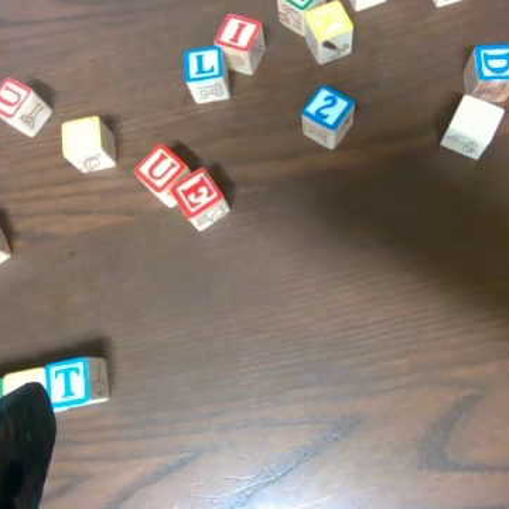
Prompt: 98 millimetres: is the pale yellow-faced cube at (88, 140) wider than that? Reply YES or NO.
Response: NO

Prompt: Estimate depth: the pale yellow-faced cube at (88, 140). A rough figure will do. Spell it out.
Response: three hundred fifty millimetres

